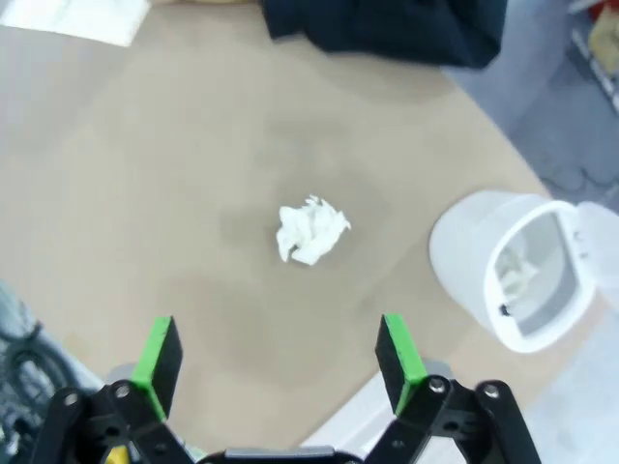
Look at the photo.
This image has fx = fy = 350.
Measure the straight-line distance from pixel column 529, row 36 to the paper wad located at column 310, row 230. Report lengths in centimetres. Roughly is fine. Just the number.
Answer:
154
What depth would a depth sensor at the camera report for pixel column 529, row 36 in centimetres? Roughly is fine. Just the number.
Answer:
115
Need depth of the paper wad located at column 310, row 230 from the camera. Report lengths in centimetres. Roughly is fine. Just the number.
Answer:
37
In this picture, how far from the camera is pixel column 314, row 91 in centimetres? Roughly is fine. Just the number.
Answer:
35
